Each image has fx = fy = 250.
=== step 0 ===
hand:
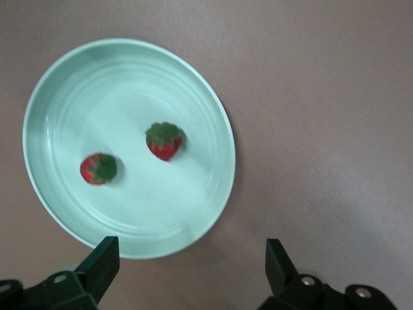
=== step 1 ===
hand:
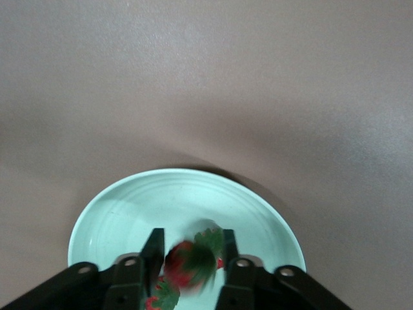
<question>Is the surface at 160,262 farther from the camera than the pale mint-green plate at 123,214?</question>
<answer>no</answer>
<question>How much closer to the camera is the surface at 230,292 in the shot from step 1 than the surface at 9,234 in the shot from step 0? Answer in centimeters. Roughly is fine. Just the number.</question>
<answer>20</answer>
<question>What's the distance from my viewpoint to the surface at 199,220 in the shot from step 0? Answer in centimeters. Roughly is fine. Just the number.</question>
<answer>24</answer>
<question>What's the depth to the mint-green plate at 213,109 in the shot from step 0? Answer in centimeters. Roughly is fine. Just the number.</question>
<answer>21</answer>
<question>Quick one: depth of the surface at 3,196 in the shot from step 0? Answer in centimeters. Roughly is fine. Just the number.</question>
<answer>28</answer>
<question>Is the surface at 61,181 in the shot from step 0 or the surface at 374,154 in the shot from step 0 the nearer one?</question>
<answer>surface at 374,154 in the shot from step 0</answer>
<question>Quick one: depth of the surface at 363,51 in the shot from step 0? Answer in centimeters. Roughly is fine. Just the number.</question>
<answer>21</answer>
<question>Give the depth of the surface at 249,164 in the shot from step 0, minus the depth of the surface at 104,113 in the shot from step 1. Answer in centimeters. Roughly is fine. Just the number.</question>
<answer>3</answer>
